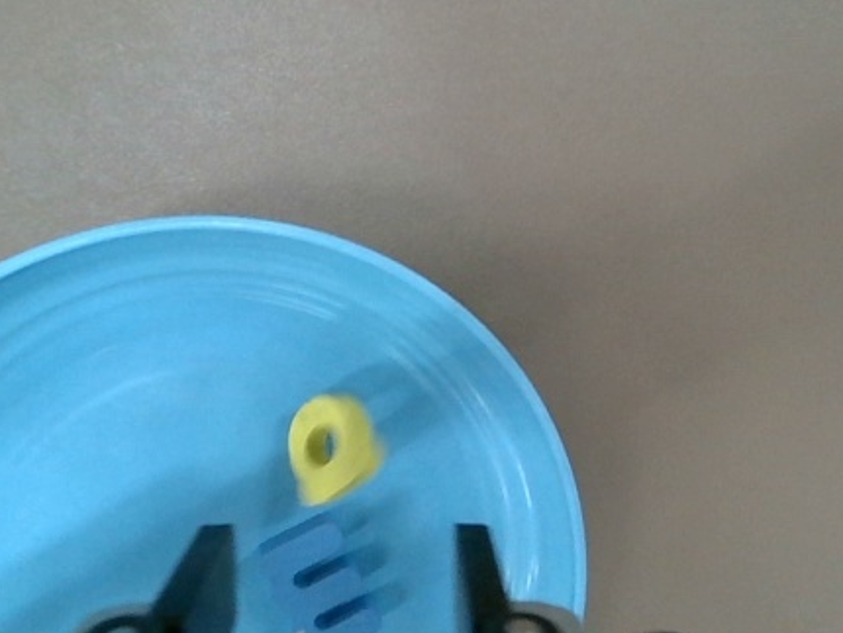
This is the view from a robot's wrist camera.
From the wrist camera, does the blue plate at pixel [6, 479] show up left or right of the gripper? Left
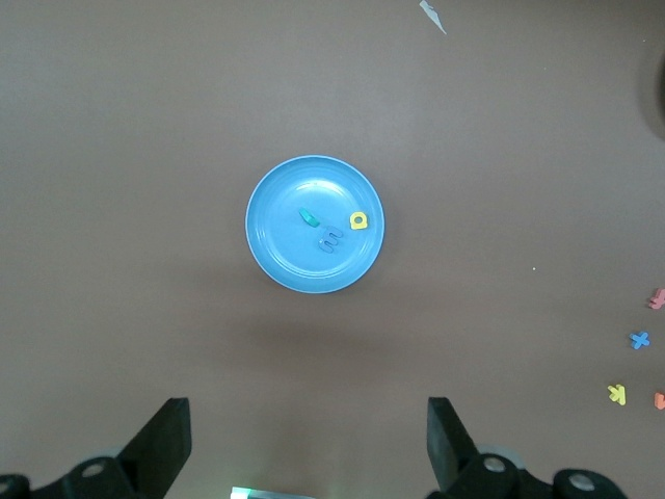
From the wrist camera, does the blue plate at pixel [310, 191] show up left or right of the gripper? Left
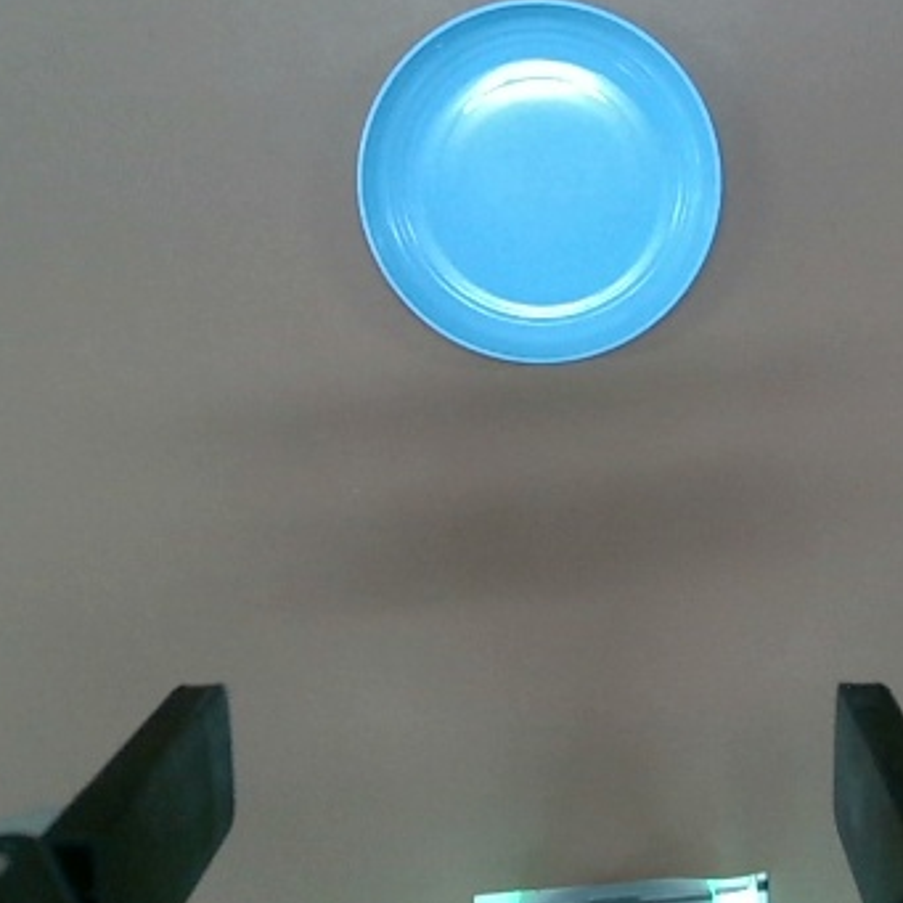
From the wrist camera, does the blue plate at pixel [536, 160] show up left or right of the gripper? Left
